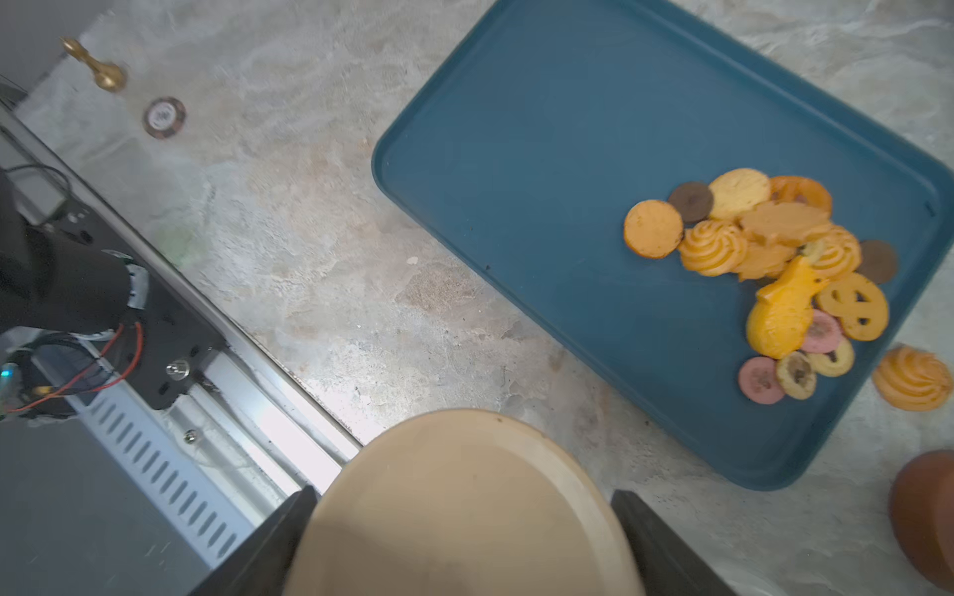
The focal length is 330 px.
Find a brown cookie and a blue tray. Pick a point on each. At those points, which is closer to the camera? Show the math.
Brown cookie: pixel (690, 197), depth ~ 25.1 cm
Blue tray: pixel (588, 104), depth ~ 28.1 cm
Depths: 25.1 < 28.1
Answer: brown cookie
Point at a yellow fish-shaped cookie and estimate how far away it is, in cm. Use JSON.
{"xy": [780, 317], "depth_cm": 21.6}
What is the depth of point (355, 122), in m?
0.302
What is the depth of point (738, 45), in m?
0.271
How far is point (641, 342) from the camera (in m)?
0.248
